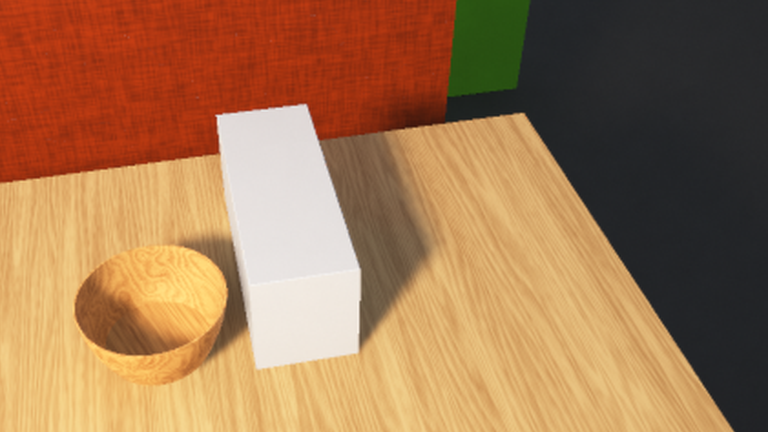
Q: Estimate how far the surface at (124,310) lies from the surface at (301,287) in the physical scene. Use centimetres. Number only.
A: 21
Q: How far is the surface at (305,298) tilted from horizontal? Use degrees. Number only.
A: 90
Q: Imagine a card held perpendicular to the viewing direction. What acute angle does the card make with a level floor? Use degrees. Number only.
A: 48
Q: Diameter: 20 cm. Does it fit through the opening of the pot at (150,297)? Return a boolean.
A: False
